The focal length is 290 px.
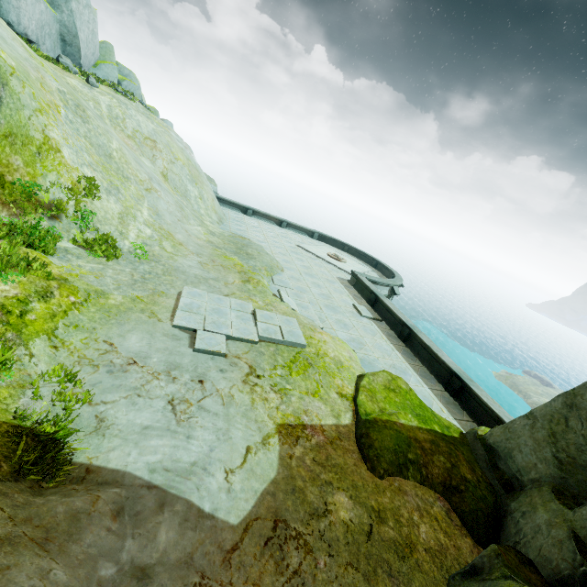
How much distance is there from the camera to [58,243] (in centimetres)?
881

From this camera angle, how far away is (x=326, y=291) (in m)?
17.5

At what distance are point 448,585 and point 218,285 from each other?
9731 mm

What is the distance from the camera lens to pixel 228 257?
14500 mm

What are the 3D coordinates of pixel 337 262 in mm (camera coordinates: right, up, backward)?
(3729, 2630, -25125)

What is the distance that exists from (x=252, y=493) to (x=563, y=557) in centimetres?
513

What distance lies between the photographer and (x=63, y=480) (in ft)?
12.8

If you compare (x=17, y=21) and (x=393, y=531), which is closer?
(x=393, y=531)

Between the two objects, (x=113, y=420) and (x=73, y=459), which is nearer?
(x=73, y=459)

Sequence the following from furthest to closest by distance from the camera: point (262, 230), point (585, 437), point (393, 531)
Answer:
1. point (262, 230)
2. point (585, 437)
3. point (393, 531)

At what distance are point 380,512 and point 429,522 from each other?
107cm

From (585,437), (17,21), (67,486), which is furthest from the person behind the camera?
(17,21)

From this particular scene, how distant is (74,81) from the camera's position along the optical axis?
52.2 feet

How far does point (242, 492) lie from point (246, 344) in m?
4.14

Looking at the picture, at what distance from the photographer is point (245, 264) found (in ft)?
47.5

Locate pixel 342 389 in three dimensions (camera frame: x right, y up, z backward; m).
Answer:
(1.37, -2.68, -8.21)

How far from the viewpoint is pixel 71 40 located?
19000mm

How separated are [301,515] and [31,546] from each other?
3544mm

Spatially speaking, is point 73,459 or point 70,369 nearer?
point 73,459

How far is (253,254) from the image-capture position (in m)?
16.5

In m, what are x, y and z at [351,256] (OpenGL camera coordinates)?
(6.19, 3.95, -31.20)

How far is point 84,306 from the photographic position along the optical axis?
6992 millimetres

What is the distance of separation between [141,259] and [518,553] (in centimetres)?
1222
